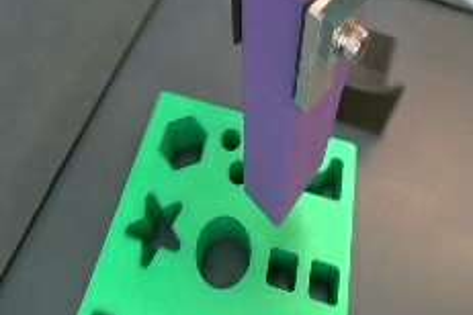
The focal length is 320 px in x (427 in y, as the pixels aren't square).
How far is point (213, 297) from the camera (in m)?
0.28
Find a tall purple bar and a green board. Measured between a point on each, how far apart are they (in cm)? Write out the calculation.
Tall purple bar: pixel (285, 144), depth ≈ 17.2 cm
Green board: pixel (158, 289), depth ≈ 28.7 cm
Offset in the image plane ≈ 14.7 cm
Depth offset = 28.7 - 17.2 = 11.5 cm
Total distance = sqrt(offset in the image plane^2 + depth offset^2) = sqrt(14.7^2 + 11.5^2) = 18.7 cm
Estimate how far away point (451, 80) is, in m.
0.46
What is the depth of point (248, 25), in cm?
14.5
